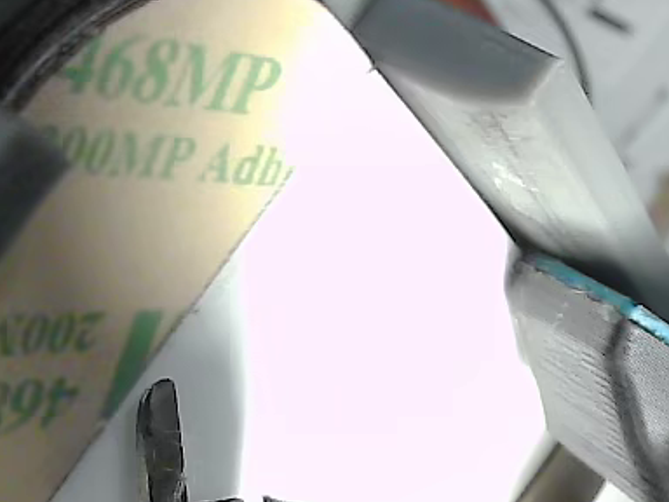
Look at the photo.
Does the surface at column 147, row 288 lie beyond 17 centimetres of the camera? Write 1 for yes and 0 for no. 0
For the surface at column 321, row 347 and the surface at column 483, row 54, which is farther from the camera? The surface at column 321, row 347
I'd like the distance from the camera to the surface at column 248, row 251. (in centimetres) A rough figure will do. 11 centimetres
Give the depth of the surface at column 410, row 246 relative to the camera. (in centimetres) A rough figure will do. 13 centimetres
depth from camera for the surface at column 201, row 178
(in centimetres) A rough figure will do. 10 centimetres
